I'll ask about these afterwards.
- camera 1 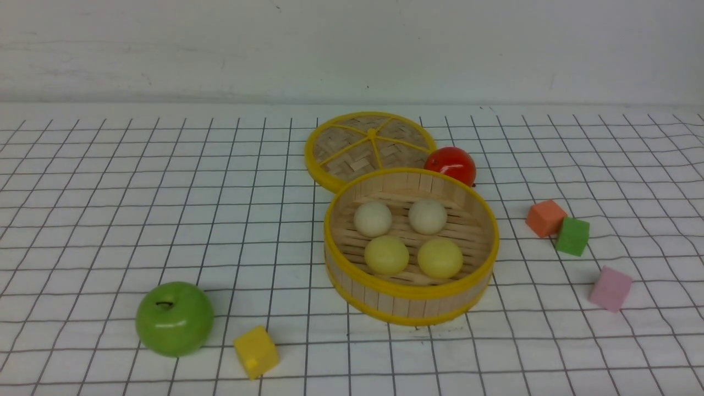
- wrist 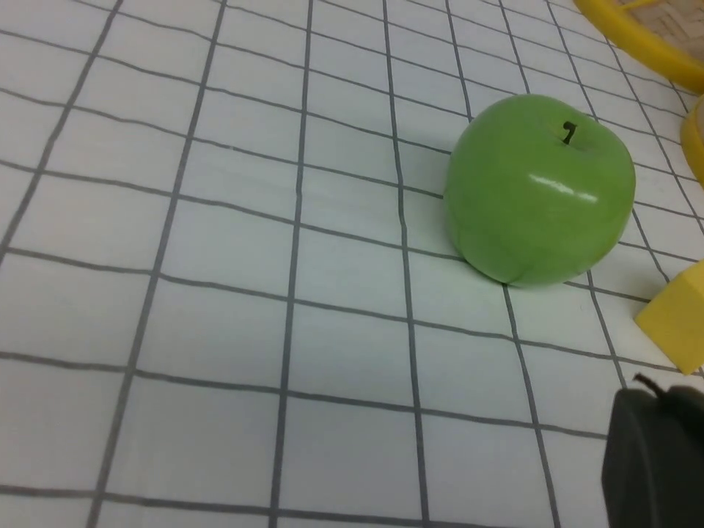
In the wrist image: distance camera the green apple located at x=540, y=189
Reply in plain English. 24.0cm or so.
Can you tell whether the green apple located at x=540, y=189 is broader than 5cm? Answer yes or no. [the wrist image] Yes.
